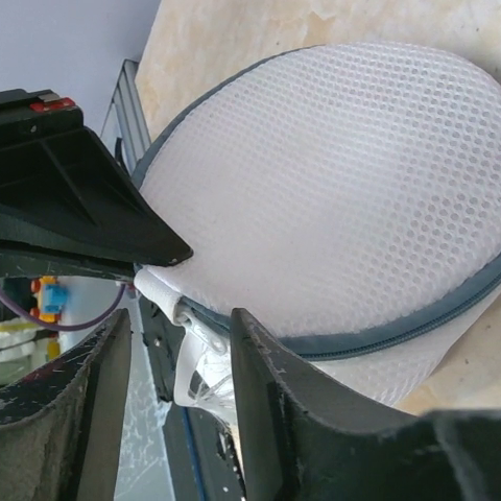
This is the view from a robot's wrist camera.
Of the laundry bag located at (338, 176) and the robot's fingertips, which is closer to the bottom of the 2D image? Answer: the robot's fingertips
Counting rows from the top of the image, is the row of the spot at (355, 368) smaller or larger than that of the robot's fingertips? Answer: larger
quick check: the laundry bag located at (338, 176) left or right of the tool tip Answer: right
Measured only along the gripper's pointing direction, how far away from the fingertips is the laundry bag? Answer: about 5.9 cm
